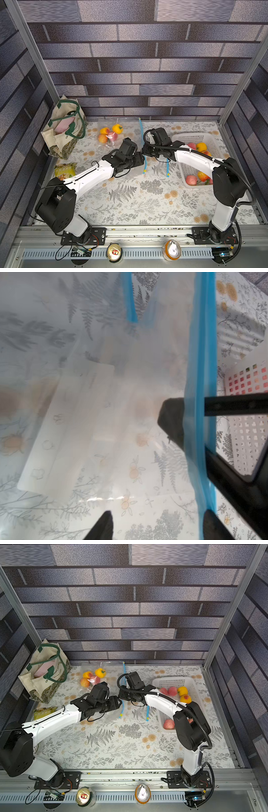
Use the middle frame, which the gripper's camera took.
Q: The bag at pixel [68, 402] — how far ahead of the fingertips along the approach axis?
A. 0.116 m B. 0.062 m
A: A
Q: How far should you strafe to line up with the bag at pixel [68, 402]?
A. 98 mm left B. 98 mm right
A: A
